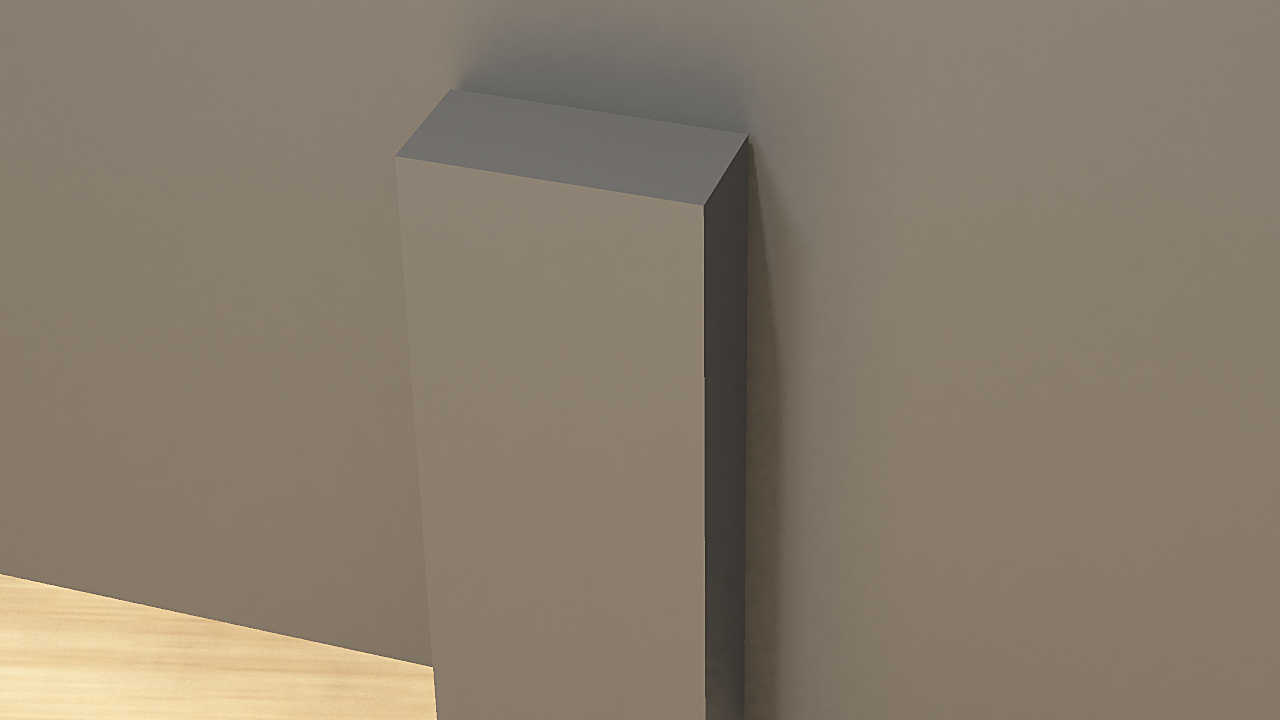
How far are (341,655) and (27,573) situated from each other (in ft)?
0.684

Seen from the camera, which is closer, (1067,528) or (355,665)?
(1067,528)

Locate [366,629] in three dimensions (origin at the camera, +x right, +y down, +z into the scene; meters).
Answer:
(-0.056, 0.056, 0.571)

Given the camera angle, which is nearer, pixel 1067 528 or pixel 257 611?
pixel 1067 528

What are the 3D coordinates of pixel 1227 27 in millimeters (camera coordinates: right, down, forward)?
(92, -52, 436)

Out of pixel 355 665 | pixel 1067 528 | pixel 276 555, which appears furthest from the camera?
pixel 355 665

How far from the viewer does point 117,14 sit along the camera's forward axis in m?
0.506

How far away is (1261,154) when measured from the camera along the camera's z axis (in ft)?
1.462

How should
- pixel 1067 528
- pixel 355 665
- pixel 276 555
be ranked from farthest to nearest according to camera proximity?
pixel 355 665, pixel 276 555, pixel 1067 528

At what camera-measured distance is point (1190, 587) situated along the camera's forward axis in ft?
1.629

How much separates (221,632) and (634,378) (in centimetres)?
35.6

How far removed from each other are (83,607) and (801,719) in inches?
13.14

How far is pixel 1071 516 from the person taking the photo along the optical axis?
49.7cm

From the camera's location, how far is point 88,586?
591 millimetres

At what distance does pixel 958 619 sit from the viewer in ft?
1.699

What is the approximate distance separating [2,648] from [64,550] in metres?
0.225

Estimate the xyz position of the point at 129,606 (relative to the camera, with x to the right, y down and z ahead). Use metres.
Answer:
(-0.150, 0.073, 0.815)

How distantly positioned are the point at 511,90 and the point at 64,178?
0.100m

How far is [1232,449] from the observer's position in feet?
1.568

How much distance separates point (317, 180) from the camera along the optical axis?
20.15 inches

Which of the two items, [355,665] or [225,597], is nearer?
[225,597]

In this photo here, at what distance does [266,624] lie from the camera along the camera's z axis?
22.82 inches

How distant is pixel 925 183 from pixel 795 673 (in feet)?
0.380
